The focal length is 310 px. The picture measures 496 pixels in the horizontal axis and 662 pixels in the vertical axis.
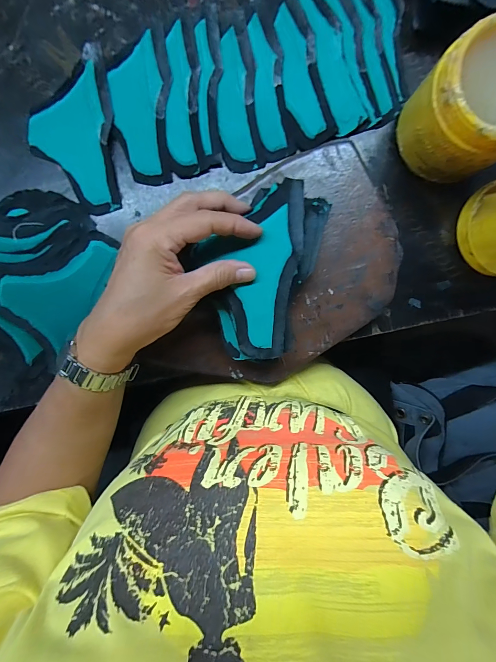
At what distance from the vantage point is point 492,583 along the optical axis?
0.160 m

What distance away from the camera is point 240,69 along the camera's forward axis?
29.3 cm

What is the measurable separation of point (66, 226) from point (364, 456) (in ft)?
1.037

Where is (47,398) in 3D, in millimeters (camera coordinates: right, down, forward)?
(-163, 55, 256)

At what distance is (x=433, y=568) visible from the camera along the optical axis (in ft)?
0.518

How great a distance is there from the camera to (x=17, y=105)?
29.7 centimetres

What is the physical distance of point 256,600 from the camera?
15.4cm

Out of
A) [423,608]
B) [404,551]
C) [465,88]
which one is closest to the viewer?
[423,608]

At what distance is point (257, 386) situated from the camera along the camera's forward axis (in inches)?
12.83

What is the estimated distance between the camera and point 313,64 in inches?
11.59

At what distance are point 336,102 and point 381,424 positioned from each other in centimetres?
33.0

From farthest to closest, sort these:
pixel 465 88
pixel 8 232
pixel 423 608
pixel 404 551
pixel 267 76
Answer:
1. pixel 267 76
2. pixel 8 232
3. pixel 465 88
4. pixel 404 551
5. pixel 423 608

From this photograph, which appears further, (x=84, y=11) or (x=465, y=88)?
(x=84, y=11)

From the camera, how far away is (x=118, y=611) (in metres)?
0.146

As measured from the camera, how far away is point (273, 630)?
5.67 inches

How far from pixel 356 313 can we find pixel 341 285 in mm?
32

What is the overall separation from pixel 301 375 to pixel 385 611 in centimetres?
20.7

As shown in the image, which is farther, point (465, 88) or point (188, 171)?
point (188, 171)

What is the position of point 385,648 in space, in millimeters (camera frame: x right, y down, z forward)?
(59, 136, 135)

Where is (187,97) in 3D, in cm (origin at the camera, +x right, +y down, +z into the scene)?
(-5.6, -21.8, 29.4)

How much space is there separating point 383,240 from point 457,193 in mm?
97

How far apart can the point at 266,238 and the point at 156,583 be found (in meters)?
0.228

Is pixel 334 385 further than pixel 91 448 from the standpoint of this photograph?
Yes
